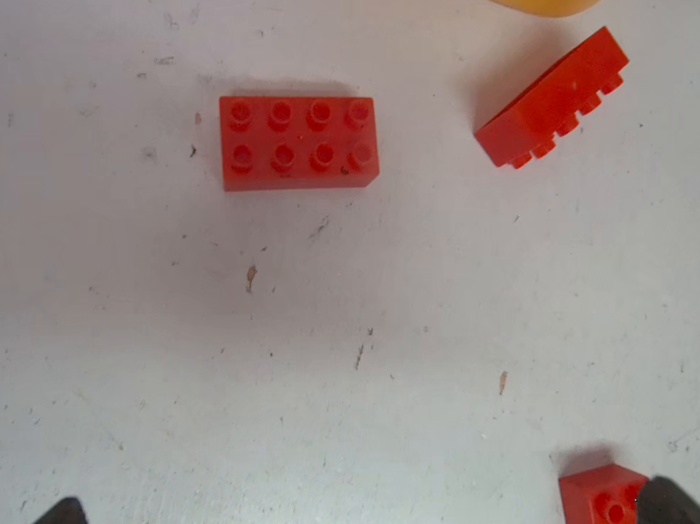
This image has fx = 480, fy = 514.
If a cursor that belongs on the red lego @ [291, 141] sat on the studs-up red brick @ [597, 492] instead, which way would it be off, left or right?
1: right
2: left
1
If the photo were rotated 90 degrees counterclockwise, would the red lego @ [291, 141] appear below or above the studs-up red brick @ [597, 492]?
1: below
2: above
1
